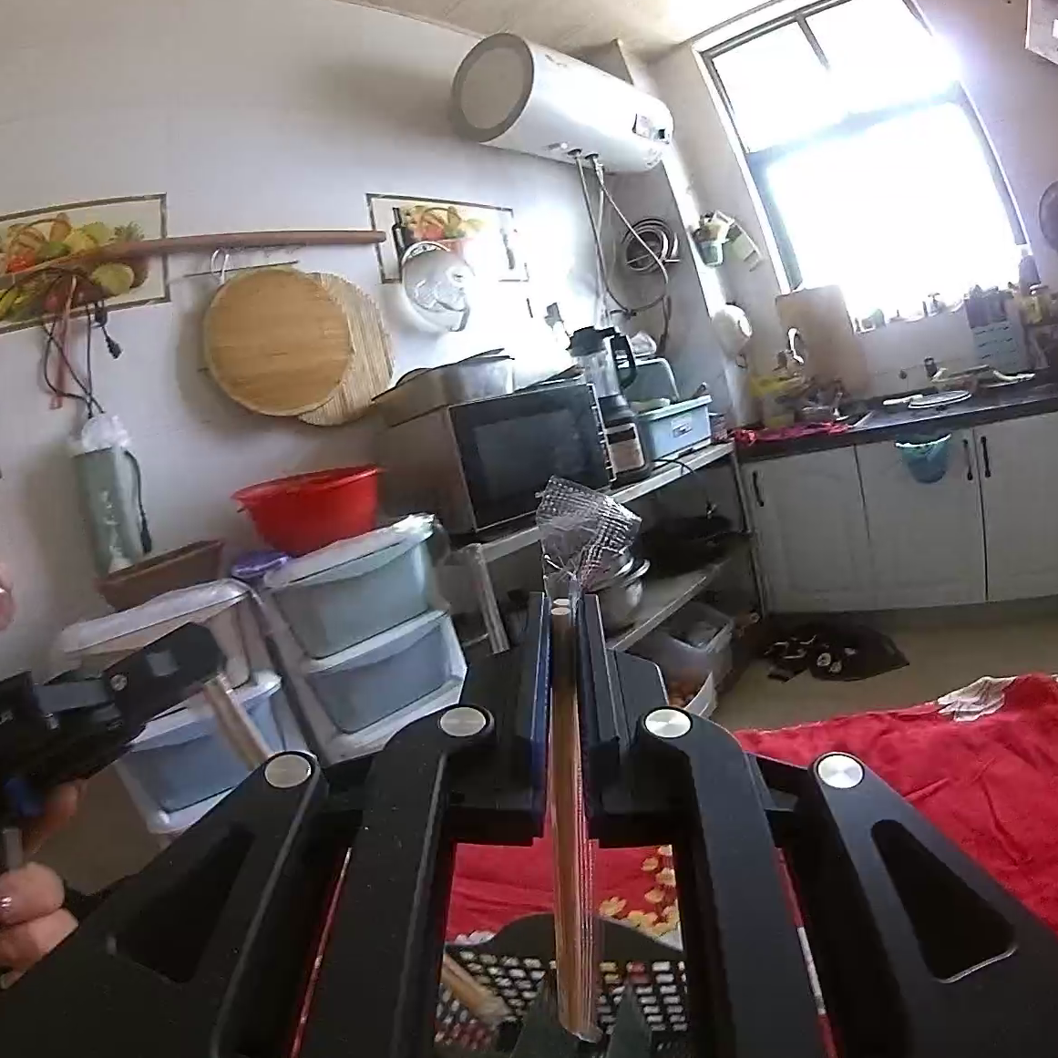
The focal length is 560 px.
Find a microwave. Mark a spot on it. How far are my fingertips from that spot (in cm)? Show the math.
Where the fingertips would meet: pixel (566, 629), depth ≈ 12.9 cm
Microwave: pixel (473, 465), depth ≈ 109.8 cm
Ahead = object depth - fingertip depth = 109.8 - 12.9 = 96.9 cm
Right of the fingertips ≈ -17.6 cm
Down from the fingertips ≈ -5.6 cm
Straight-line distance = √(ahead² + right² + down²) = √(96.9² + (-17.6)² + (-5.6)²) = 98.6 cm
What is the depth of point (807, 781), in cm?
6.3
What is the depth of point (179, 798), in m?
0.64
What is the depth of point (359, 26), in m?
1.39
